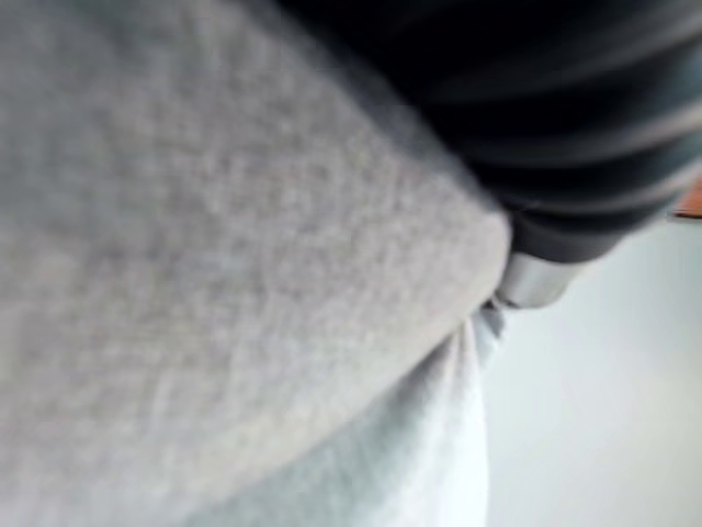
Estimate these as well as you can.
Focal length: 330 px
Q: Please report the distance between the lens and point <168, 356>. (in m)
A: 0.044 m.
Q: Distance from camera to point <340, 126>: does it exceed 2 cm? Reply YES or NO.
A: YES
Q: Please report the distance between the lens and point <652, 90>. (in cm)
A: Its depth is about 4.2 cm.
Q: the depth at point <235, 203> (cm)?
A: That's 4.4 cm.
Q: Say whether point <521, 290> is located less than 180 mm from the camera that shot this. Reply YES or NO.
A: YES
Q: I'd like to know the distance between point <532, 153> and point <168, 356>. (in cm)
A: Just about 6.1 cm.
